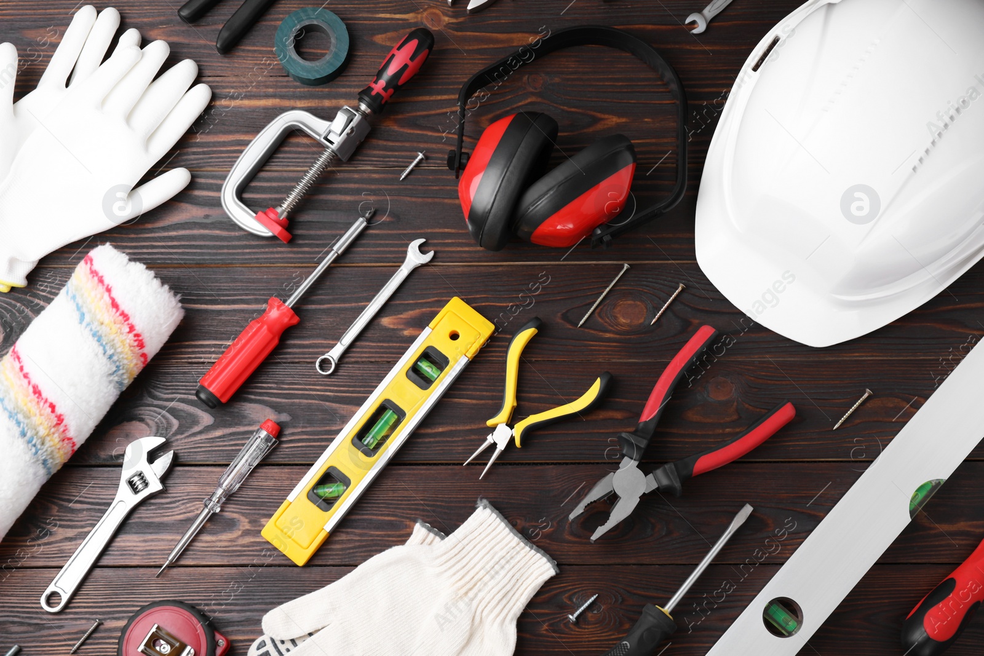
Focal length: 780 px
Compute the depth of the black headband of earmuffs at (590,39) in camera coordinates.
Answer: It's 61.2 cm away.
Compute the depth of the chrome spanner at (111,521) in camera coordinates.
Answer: It's 57.7 cm away.
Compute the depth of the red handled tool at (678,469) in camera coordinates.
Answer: It's 55.2 cm away.
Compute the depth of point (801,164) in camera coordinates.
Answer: It's 53.3 cm away.
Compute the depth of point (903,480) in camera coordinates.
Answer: It's 57.6 cm away.
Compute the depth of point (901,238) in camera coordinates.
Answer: It's 53.7 cm away.
